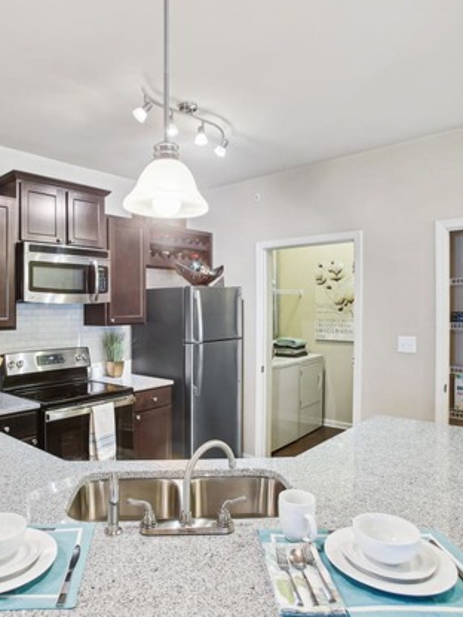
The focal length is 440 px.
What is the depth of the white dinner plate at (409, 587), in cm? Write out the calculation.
Edges: (324, 554), (458, 574)
Real size parallel to the image plane ≈ 26.6 cm
Size in the image = √((458 - 324)² + (574 - 554)²) = 135 px
Depth = focal length × real size / size in the image = 440 × 26.6 / 135 = 86.7 cm
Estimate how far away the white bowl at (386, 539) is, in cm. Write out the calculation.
Edges: (354, 538), (421, 538)
Real size parallel to the image plane ≈ 13.9 cm
Size in the image = 421 - 354 = 67 px
Depth = focal length × real size / size in the image = 440 × 13.9 / 67 = 91.3 cm
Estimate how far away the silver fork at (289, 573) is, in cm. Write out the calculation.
Edges: (287, 546), (297, 606)
Real size parallel to the image plane ≈ 13.0 cm
Size in the image = √((297 - 287)² + (606 - 546)²) = 61 px
Depth = focal length × real size / size in the image = 440 × 13.0 / 61 = 93.8 cm
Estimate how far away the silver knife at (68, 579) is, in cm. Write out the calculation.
Edges: (79, 544), (59, 607)
Real size parallel to the image plane ≈ 13.6 cm
Size in the image = √((79 - 59)² + (607 - 544)²) = 66 px
Depth = focal length × real size / size in the image = 440 × 13.6 / 66 = 90.7 cm
